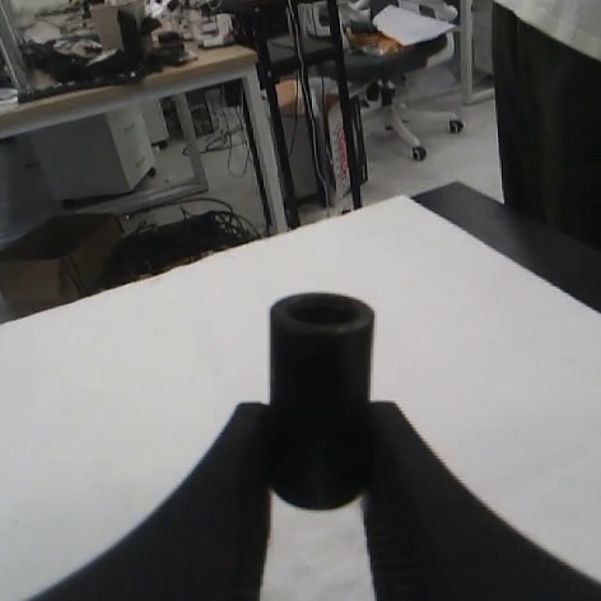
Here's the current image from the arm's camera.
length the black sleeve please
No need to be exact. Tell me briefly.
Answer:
Somewhere around 4 cm.
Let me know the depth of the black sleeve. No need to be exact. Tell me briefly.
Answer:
10 cm or so.
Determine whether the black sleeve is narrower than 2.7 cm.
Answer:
yes
